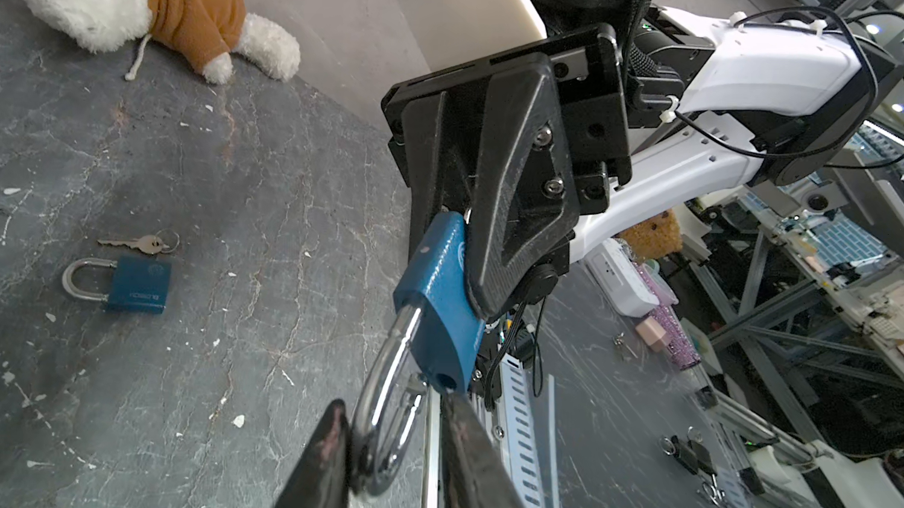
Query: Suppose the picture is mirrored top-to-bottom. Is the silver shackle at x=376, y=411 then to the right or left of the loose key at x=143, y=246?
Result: Right
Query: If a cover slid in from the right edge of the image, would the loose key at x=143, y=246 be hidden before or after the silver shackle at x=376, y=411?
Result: After
